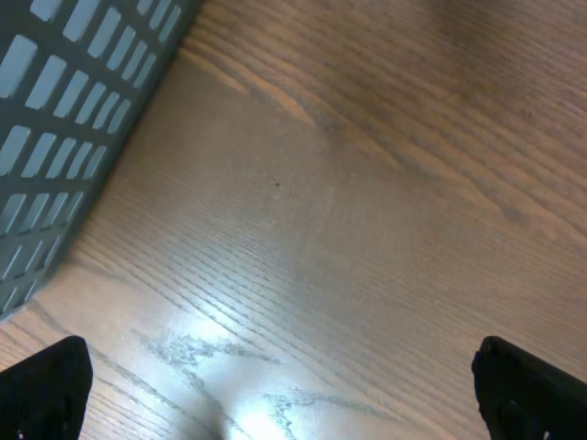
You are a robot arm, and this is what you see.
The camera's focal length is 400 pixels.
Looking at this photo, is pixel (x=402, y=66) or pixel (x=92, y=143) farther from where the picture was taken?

pixel (x=402, y=66)

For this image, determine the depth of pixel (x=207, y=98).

32 cm

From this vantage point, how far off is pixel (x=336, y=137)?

32 cm

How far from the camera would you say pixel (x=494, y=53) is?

31 cm

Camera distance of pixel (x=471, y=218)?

32 cm

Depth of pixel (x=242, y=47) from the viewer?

32 cm

